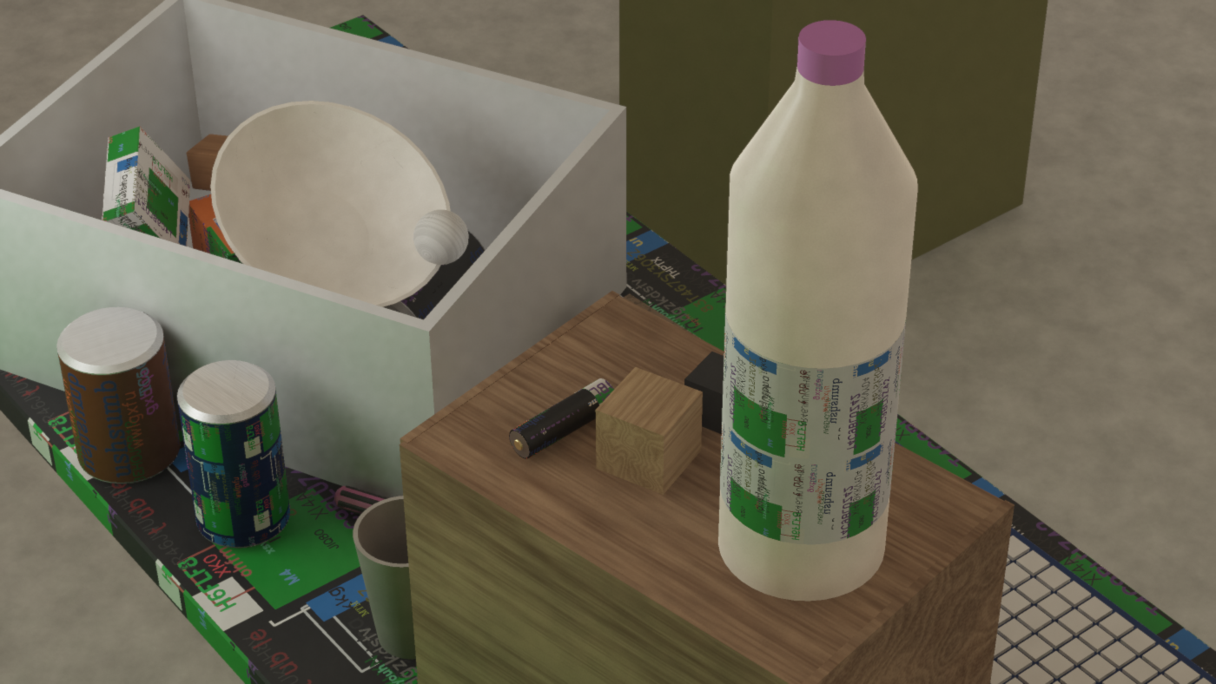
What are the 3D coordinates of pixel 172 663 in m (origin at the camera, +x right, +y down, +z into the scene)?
(-0.513, 0.379, 2.863)

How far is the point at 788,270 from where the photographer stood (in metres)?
1.12

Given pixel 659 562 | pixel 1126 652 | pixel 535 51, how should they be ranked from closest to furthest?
1. pixel 659 562
2. pixel 1126 652
3. pixel 535 51

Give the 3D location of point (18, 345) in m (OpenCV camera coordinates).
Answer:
(-0.442, 0.003, 1.822)

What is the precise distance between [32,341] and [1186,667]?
34.01 inches

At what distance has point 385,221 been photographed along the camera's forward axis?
5.940 feet

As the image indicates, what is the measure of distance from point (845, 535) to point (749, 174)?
21.0 cm

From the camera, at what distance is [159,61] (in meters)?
1.94

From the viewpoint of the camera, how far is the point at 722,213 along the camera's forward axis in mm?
3279

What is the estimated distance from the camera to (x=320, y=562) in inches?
66.26

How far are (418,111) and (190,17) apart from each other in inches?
8.31

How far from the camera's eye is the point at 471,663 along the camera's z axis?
141.2 centimetres

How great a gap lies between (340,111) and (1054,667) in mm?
659

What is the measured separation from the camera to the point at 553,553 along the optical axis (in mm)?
1294

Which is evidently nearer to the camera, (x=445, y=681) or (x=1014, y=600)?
(x=445, y=681)

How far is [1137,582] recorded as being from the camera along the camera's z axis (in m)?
2.96

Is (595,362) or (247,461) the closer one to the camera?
(595,362)
